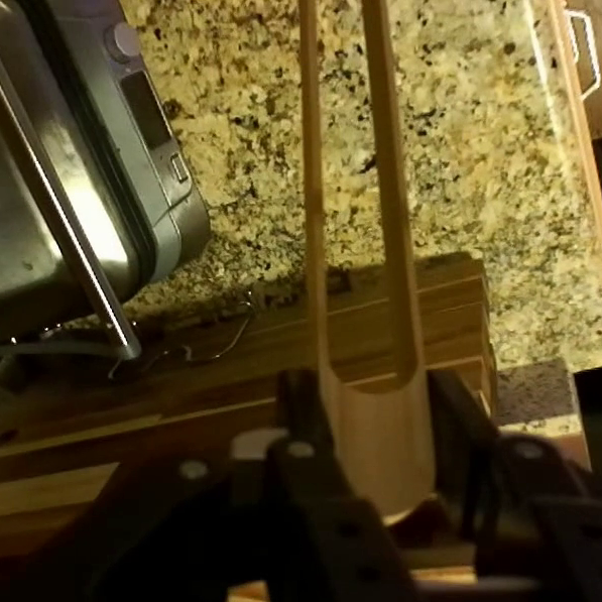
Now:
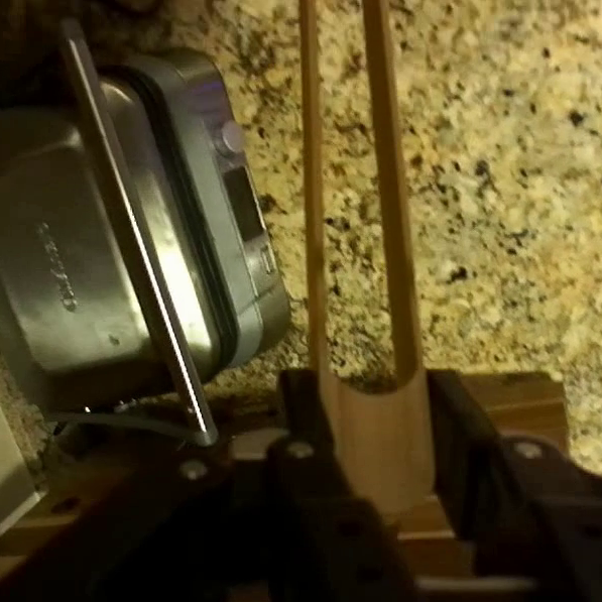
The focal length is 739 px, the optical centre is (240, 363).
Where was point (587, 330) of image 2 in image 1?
[502, 205]
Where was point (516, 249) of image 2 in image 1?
[426, 130]
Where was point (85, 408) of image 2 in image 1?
[11, 340]
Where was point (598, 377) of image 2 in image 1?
[516, 251]
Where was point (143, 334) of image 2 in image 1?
[56, 256]
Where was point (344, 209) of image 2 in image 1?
[251, 106]
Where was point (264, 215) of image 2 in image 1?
[171, 121]
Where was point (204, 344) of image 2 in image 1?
[120, 261]
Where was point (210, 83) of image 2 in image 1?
out of view
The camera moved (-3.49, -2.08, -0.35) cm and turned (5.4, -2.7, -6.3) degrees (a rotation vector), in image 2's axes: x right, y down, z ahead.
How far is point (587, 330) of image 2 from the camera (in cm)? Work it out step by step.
In image 1: (502, 205)
Lens distortion: small
Without the rotation = (502, 205) rotated by (-5.4, 2.7, 6.3) degrees = (550, 306)
Shift in x = 550 - 587 = -37 px
Pixels from centre = 550 - 240 = 310 px
Depth = (focal length * move right - pixels from centre * move ahead) / shift = (739 * (-3.49) - 310 * (-0.35)) / (-37) = (-2579.11 - (-108.5)) / (-37) = -2470.61 / (-37) = 66.8 cm
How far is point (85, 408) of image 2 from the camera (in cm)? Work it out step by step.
In image 1: (11, 340)
Lens distortion: small
Without the rotation = (11, 340) rotated by (-5.4, 2.7, 6.3) degrees = (49, 387)
Shift in x = 49 - 85 = -36 px
Pixels from centre = 49 - 240 = -191 px
Depth = (focal length * move right - pixels from centre * move ahead) / shift = (739 * (-3.49) - (-191) * (-0.35)) / (-36) = (-2579.11 - 66.85) / (-36) = -2645.96 / (-36) = 73.5 cm
